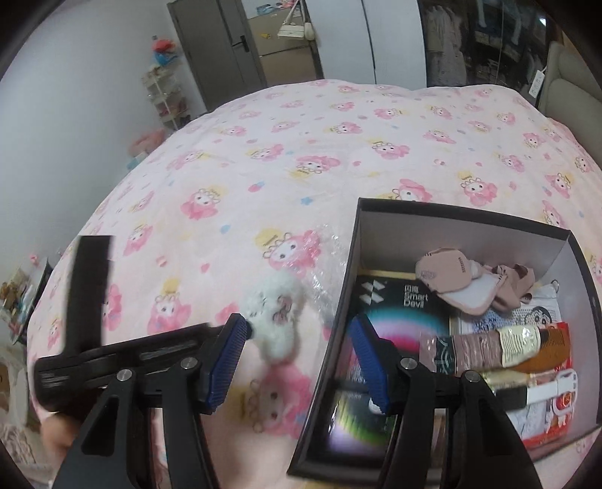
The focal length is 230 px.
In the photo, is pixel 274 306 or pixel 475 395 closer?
pixel 475 395

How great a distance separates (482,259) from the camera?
0.219 meters

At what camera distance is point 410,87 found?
1185 mm

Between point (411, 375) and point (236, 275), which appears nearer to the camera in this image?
point (411, 375)

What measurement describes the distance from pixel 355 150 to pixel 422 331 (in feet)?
1.301

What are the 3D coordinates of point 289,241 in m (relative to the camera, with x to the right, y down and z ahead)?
(-0.012, -0.024, 0.329)

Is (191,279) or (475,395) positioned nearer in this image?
(475,395)

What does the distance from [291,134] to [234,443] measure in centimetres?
64.7

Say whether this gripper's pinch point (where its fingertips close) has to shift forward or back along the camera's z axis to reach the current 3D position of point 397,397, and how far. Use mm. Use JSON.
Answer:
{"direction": "back", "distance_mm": 67}

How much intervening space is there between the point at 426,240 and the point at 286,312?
17.4 cm

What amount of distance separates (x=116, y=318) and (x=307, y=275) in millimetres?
328

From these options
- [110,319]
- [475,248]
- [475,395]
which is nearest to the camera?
[475,395]

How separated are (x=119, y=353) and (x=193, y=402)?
5.5 centimetres

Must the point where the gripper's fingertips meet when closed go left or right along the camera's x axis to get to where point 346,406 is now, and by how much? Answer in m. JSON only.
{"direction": "right", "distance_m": 0.039}

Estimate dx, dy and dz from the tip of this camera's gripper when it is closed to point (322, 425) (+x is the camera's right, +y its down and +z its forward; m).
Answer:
(0.019, 0.102, 0.025)

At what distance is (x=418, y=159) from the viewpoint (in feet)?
1.295

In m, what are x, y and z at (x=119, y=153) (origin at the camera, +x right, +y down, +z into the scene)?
(-1.588, -0.926, 1.451)

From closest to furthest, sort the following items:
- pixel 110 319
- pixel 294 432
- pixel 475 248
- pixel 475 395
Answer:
pixel 475 395, pixel 294 432, pixel 475 248, pixel 110 319

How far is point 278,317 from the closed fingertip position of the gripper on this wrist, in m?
0.107

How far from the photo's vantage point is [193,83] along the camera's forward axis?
1909mm

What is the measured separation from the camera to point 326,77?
1356 millimetres

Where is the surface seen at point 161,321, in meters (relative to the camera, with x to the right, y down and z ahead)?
(-0.195, 0.092, 0.284)

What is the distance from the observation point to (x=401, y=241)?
24.4 centimetres

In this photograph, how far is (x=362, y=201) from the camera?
0.224 m

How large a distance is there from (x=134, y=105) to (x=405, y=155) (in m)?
2.349

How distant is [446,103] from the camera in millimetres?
571

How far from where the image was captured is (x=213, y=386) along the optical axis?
7.1 cm
